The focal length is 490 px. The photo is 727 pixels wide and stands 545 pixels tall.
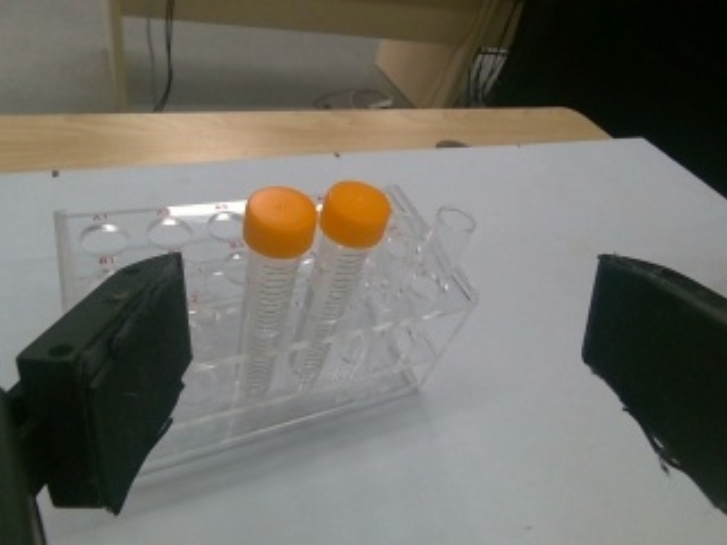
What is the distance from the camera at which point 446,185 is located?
15.94 inches

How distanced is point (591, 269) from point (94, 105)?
164.4 centimetres

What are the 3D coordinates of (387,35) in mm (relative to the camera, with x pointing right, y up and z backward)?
(76, 775, -1611)

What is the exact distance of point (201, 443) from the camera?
0.683ft

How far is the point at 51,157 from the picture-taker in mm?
336

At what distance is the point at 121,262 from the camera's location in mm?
177

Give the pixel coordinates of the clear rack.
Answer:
(198, 228)

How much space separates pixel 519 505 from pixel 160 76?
1814mm

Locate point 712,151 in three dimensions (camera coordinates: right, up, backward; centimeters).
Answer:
(69.2, 24.2, -101.4)

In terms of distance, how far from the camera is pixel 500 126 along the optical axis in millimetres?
560

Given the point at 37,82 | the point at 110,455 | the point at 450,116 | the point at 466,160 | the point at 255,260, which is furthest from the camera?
the point at 37,82

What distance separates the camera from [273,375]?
0.200 meters

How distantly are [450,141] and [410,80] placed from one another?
1719 millimetres

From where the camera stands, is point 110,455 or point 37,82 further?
point 37,82

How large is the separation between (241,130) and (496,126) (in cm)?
29.0

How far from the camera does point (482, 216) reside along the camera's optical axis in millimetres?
388

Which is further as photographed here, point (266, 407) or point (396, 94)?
point (396, 94)

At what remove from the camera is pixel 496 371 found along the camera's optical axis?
11.09 inches
